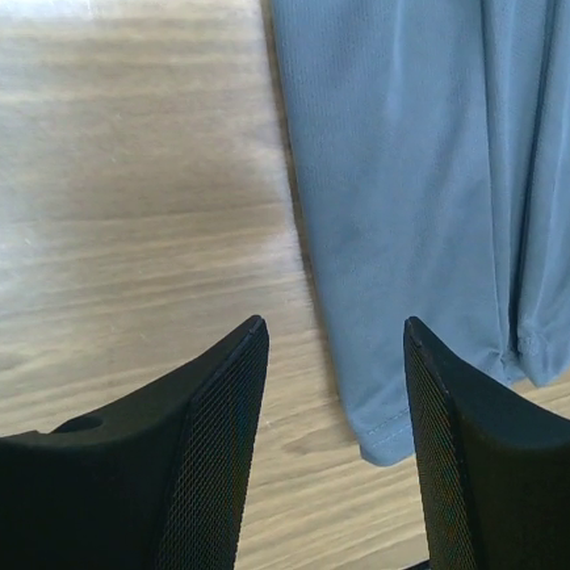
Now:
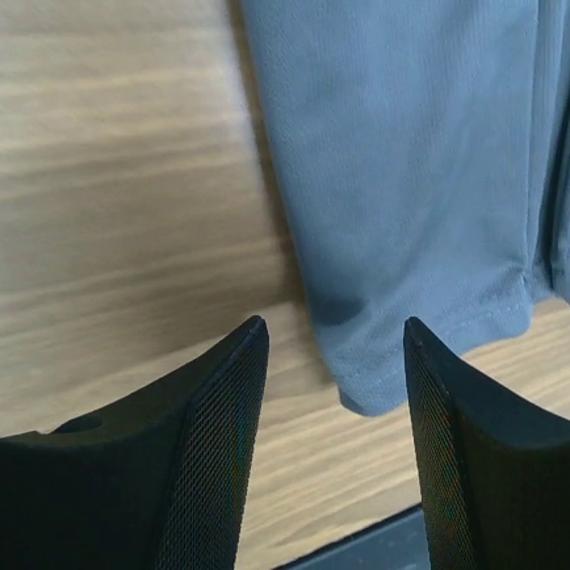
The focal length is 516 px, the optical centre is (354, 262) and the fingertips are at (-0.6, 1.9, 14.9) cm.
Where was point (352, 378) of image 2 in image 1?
[369, 435]
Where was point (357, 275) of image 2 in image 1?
[372, 356]
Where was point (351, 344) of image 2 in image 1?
[369, 408]
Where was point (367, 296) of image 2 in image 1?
[380, 371]
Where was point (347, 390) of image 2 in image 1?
[365, 445]
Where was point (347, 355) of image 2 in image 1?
[365, 417]
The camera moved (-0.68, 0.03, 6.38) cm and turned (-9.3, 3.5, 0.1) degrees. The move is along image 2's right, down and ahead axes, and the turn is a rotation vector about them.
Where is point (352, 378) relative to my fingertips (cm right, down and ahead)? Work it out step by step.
In image 1: (369, 435)
Lens distortion: small
With the camera's turn undone = (369, 435) rotated by (9.3, -3.5, -0.1) degrees = (338, 346)
Parallax in y = 346 - 378 = -32 px
Pixels from centre = 346 - 262 = 84 px
Depth = (focal length × move down - pixels from centre × move ahead) / parallax = (516 × 0.03 - 84 × 6.38) / (-32) = (15.48 - 535.92) / (-32) = -520.44 / (-32) = 16.3 cm
Right of the camera = (x - centre x) × depth / focal length = (352 - 354) × 16.3 / 516 = -0.1 cm
Down from the camera = (y - centre y) × depth / focal length = (378 - 262) × 16.3 / 516 = 3.7 cm
From the fingertips = (right, down, depth) - fingertips = (-0.1, 3.7, 16.3) - (-0.6, 1.9, 14.9) = (0.5, 1.8, 1.4) cm
Between the fingers? no
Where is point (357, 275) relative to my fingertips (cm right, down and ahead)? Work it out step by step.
In image 1: (372, 356)
Lens distortion: small
With the camera's turn undone = (372, 356) rotated by (9.3, -3.5, -0.1) degrees = (340, 271)
Parallax in x = 340 - 357 = -17 px
Pixels from centre = 340 - 354 = -14 px
Depth = (focal length × move right - pixels from centre × move ahead) / parallax = (516 × (-0.68) - (-14) × 6.38) / (-17) = (-350.88 - (-89.32)) / (-17) = -261.56 / (-17) = 15.4 cm
Right of the camera = (x - centre x) × depth / focal length = (357 - 354) × 15.4 / 516 = 0.1 cm
Down from the camera = (y - centre y) × depth / focal length = (275 - 262) × 15.4 / 516 = 0.4 cm
From the fingertips = (right, down, depth) - fingertips = (0.1, 0.4, 15.4) - (-0.6, 1.9, 14.9) = (0.7, -1.5, 0.5) cm
Between the fingers? maybe
